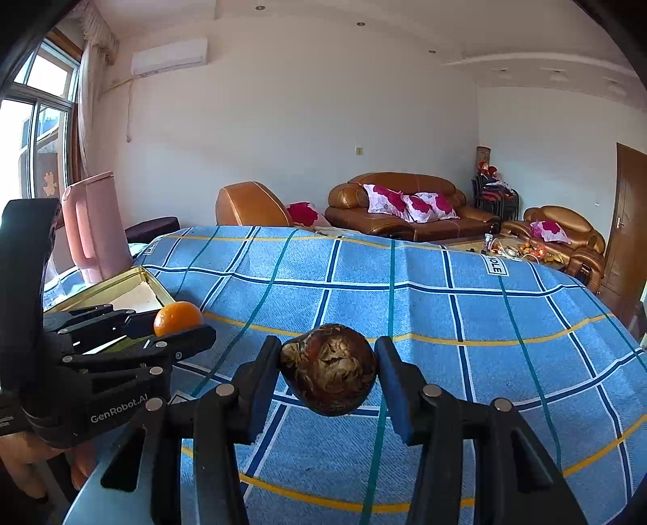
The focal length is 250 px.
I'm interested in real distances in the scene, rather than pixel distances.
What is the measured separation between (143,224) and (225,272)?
7.248 ft

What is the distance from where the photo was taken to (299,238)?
36.6cm

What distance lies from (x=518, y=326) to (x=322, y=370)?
0.26m

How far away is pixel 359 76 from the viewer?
2188mm

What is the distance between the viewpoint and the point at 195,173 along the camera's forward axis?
2025 millimetres

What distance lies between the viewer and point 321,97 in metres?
2.17

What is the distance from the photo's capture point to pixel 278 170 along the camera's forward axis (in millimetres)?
2368

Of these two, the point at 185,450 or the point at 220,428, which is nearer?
the point at 220,428

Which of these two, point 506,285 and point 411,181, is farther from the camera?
point 411,181

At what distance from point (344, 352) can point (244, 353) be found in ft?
0.53

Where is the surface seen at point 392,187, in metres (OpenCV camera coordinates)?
(0.755, -1.027, 2.622)

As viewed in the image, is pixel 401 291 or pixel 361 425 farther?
pixel 401 291

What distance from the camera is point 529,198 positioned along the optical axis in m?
2.71

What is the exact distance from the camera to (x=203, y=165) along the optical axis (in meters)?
2.03

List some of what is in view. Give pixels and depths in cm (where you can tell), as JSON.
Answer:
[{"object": "orange", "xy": [177, 318], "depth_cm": 14.7}, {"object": "pink jug", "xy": [95, 226]}, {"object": "tin", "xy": [134, 293], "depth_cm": 30.5}, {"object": "dark brown mottled fruit", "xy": [328, 374], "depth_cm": 9.5}]

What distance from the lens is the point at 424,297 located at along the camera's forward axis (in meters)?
0.28

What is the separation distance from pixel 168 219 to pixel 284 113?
1.55 metres

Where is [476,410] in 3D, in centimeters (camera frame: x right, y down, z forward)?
(5.0, 4.4, 6.2)
